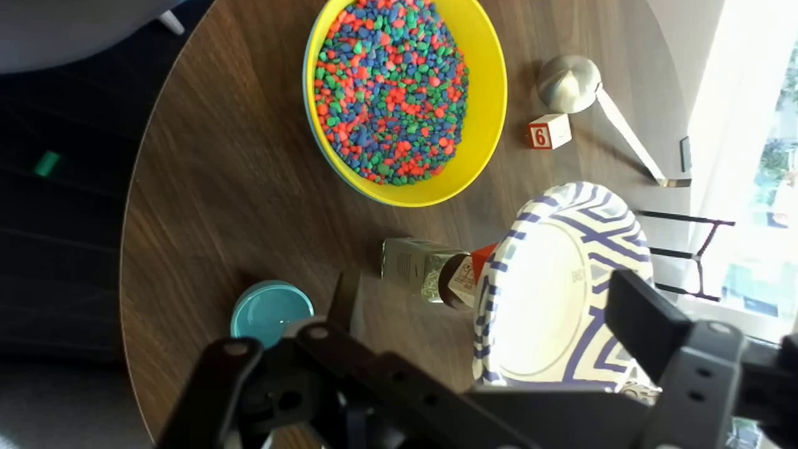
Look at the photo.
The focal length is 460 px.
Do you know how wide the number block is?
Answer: around 0.042 m
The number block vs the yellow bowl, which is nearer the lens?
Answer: the yellow bowl
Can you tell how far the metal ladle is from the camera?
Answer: around 0.452 m
